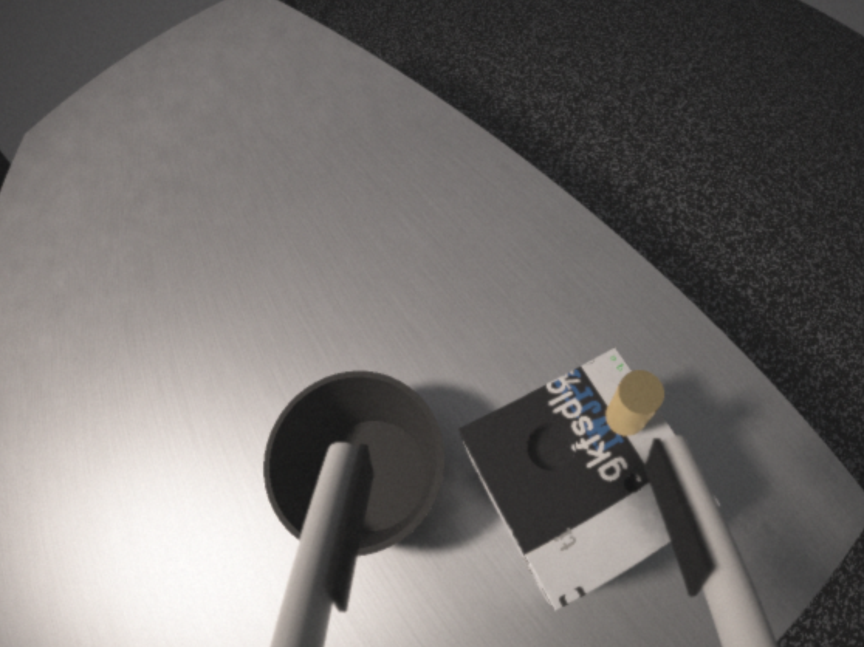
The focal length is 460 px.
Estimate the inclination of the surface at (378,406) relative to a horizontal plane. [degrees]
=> 69 degrees
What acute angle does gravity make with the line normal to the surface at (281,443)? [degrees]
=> 74 degrees
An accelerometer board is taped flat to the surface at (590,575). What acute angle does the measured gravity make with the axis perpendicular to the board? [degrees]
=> 0 degrees
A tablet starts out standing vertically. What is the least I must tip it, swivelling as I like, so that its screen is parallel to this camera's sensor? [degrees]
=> 58 degrees
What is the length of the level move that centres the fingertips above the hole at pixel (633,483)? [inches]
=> 2 in
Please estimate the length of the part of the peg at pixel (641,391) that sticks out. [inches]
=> 1 in
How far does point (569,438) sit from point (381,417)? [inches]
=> 5 in
